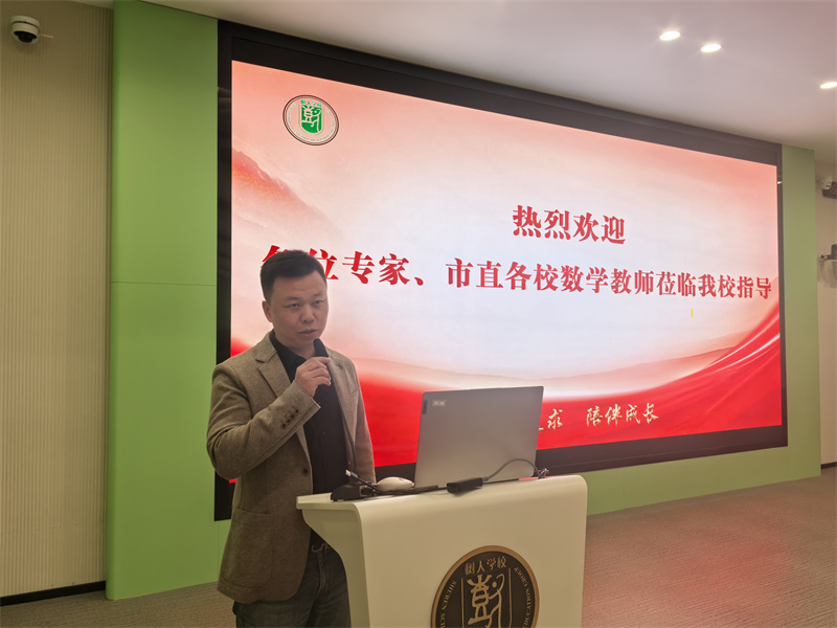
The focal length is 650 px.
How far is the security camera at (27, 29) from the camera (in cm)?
353.0
